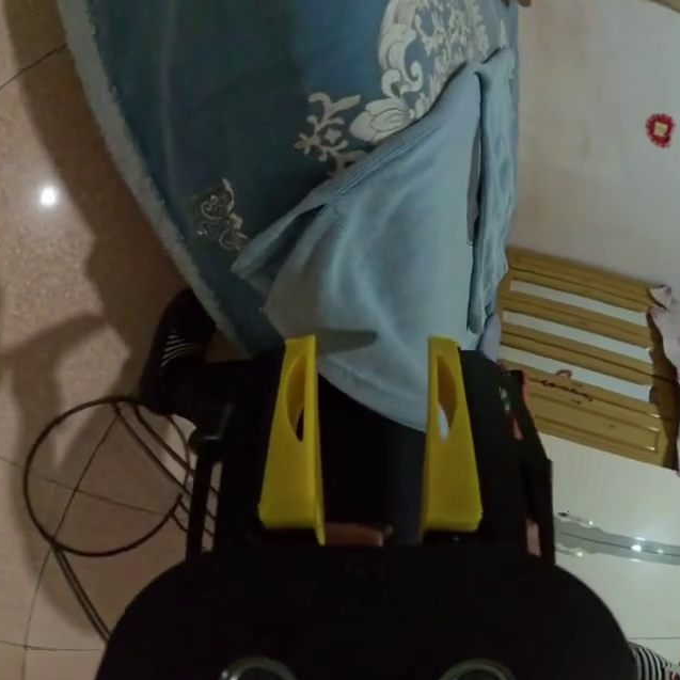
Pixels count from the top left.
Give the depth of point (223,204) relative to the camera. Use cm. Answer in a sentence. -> Measured from the camera, point (223,204) is 25.4 cm away.
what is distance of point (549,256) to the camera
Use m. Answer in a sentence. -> Point (549,256) has a depth from the camera of 2.512 m.
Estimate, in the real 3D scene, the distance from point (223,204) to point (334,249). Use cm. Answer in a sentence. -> Point (223,204) and point (334,249) sit about 13.9 cm from each other.
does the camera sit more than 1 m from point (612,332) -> Yes
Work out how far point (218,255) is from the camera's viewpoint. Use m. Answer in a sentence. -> From where the picture was taken, point (218,255) is about 0.330 m away.
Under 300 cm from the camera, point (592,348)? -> Yes
